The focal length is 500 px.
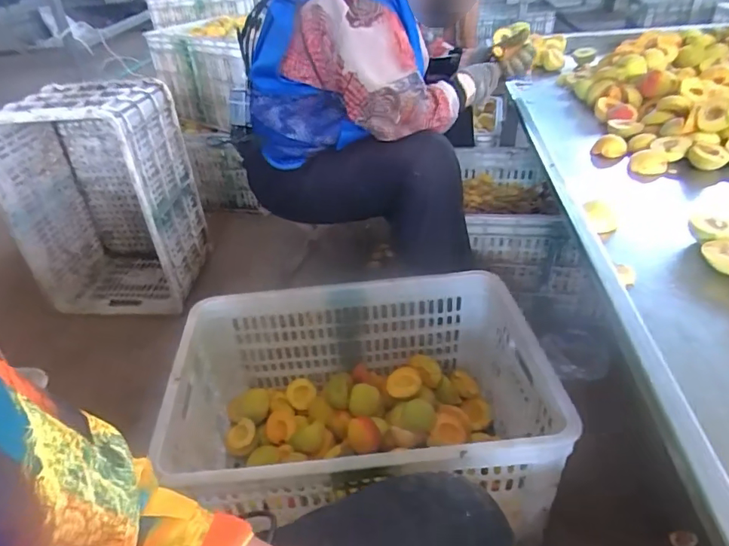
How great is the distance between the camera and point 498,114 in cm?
150.0

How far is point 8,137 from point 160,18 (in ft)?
5.24

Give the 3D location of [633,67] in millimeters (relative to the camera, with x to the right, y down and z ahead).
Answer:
(573, -441, 1108)

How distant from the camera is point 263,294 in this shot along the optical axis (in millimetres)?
856

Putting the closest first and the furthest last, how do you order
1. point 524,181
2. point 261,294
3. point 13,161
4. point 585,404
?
point 261,294 < point 585,404 < point 13,161 < point 524,181

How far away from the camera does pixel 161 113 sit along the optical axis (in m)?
1.13

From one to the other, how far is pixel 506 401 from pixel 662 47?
90.1cm

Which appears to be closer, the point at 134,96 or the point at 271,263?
the point at 134,96

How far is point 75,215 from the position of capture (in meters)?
1.33

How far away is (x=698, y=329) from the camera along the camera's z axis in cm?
53.5

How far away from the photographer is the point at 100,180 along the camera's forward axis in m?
1.31

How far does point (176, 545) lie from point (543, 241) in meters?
0.93

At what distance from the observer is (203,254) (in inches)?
53.61

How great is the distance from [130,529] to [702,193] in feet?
2.94

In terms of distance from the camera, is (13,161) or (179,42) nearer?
(13,161)

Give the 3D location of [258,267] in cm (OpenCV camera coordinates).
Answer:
(-31.0, -1.5, 142.5)

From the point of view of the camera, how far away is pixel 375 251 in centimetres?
141.4

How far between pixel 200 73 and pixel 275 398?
3.367ft

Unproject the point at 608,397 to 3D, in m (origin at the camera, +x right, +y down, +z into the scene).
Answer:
(0.440, 0.226, 0.936)

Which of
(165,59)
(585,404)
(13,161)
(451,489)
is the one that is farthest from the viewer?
(165,59)

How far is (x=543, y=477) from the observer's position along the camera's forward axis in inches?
25.74

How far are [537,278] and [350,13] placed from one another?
0.66 m

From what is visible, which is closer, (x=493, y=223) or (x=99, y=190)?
(x=493, y=223)
